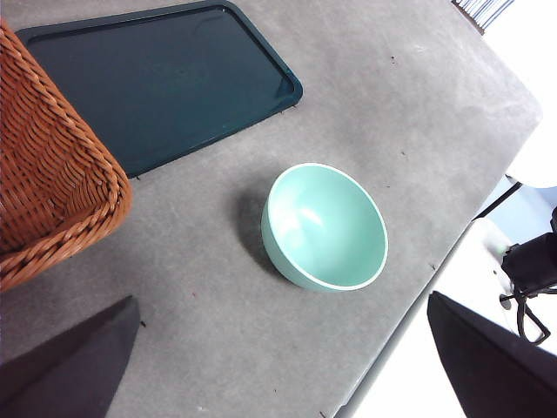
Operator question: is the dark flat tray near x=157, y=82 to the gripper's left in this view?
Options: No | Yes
Yes
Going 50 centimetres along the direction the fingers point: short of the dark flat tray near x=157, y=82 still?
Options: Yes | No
No
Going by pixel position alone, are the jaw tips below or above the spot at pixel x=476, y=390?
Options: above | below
above
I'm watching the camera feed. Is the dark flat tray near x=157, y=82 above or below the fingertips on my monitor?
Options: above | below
above
